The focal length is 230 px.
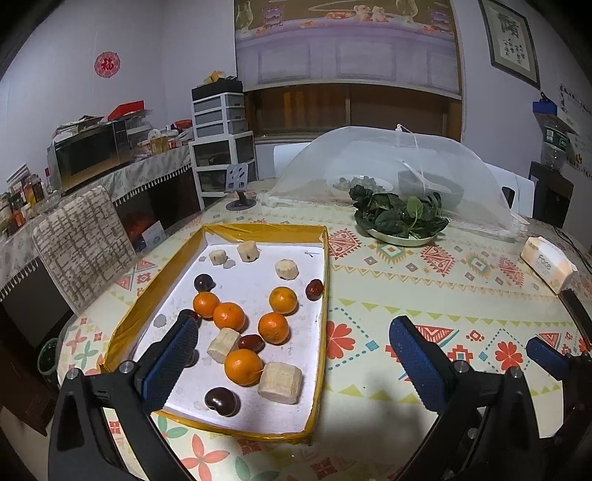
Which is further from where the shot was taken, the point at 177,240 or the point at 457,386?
the point at 177,240

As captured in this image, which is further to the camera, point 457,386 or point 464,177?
point 464,177

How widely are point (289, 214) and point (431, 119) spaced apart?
4.436 feet

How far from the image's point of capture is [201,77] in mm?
1311

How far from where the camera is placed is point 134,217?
1.290 meters

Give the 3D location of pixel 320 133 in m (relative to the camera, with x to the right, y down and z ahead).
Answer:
(0.187, -0.829, 1.445)

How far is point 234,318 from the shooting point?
9.04 inches

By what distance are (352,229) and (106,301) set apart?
480mm

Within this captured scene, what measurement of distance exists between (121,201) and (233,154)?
75.2cm

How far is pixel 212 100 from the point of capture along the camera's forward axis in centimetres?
118.0

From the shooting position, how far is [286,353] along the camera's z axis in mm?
218

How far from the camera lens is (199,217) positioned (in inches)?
21.08

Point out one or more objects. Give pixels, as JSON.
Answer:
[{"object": "tray", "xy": [323, 259]}]

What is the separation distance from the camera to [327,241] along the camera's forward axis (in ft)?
1.072

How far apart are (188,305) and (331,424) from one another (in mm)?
228

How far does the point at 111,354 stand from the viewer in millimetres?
166

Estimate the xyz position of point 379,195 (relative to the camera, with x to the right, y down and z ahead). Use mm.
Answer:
(163, -104, 404)

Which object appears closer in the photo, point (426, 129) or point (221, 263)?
point (221, 263)
